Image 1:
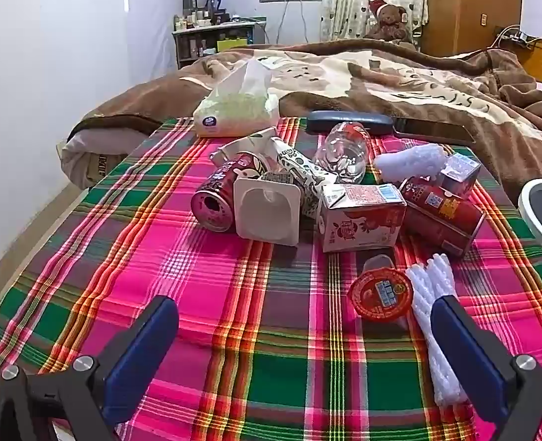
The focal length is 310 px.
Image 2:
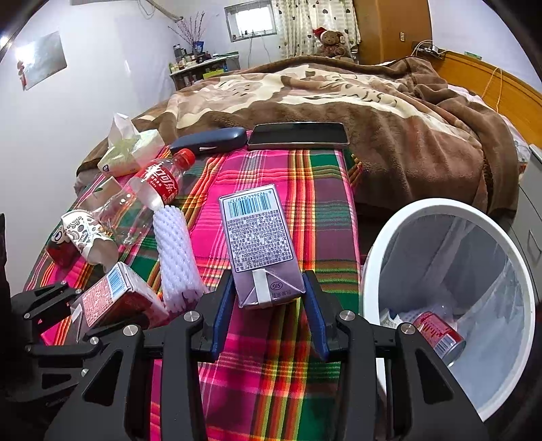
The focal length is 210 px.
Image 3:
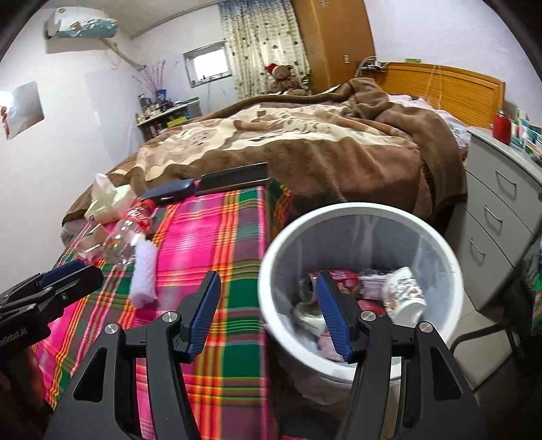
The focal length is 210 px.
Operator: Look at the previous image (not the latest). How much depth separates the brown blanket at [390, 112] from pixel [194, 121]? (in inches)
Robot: Estimated 6.3 inches.
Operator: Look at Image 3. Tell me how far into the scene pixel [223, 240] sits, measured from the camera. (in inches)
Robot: I'd say 11.4 inches.
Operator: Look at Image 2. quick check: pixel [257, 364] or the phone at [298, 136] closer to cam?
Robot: Should be pixel [257, 364].
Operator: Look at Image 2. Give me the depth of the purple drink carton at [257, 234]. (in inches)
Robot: 4.6 inches from the camera.
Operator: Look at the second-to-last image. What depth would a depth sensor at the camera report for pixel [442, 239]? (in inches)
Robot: Close to 7.5 inches.
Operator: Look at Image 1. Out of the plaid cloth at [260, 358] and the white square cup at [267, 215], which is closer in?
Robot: The plaid cloth is nearer.
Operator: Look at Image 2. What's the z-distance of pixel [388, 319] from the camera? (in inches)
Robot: Somewhere near 7.8 inches.
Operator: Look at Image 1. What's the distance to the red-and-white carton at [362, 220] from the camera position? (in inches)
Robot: It's roughly 9.8 inches from the lens.
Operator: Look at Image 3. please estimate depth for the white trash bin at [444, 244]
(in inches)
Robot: Roughly 7.4 inches from the viewpoint.
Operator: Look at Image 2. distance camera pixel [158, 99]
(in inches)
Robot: The depth is 65.8 inches.
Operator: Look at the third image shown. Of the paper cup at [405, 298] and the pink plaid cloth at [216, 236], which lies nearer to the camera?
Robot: Pretty sure it's the paper cup.
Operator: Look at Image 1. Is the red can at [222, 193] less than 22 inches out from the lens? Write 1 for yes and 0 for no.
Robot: 1
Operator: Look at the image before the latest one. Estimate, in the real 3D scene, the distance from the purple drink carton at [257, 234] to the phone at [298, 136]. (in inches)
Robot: 9.3 inches
